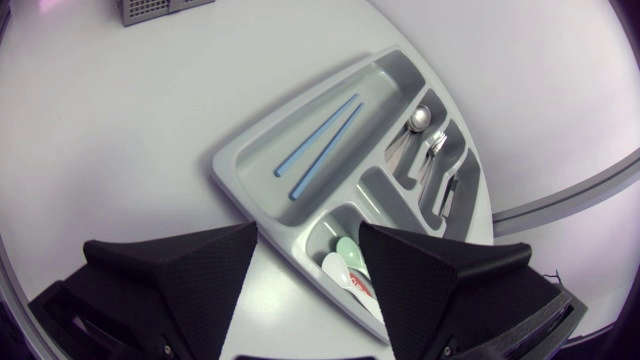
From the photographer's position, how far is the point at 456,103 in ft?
1.873

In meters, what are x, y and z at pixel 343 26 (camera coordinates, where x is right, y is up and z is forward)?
(0.063, 0.275, 0.375)

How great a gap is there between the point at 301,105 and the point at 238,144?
0.220ft

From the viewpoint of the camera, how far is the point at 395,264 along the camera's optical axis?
2.89 inches

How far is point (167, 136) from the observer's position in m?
0.170

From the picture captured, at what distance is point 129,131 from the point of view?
0.499 feet

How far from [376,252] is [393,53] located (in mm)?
339

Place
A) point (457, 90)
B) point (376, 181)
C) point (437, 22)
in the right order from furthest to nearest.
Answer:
point (457, 90)
point (437, 22)
point (376, 181)

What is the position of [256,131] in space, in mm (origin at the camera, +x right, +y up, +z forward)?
(-42, 29, 172)

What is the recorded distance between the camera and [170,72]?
187 millimetres

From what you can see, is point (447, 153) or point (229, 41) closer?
point (229, 41)

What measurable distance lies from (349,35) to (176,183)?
0.381 meters

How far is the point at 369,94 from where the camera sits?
0.322 m

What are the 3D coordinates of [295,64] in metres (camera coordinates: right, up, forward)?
(-0.020, 0.134, 0.272)

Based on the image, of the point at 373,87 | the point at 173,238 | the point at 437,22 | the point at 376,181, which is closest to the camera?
the point at 173,238

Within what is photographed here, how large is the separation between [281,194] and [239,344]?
0.141 meters

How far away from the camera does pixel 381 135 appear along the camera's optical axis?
0.239m

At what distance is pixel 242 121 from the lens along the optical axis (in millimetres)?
211

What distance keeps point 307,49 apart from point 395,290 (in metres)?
0.314

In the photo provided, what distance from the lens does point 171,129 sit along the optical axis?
174 millimetres

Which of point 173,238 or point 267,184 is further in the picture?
point 267,184

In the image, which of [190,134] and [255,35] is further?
[255,35]

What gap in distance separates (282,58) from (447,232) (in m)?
0.340
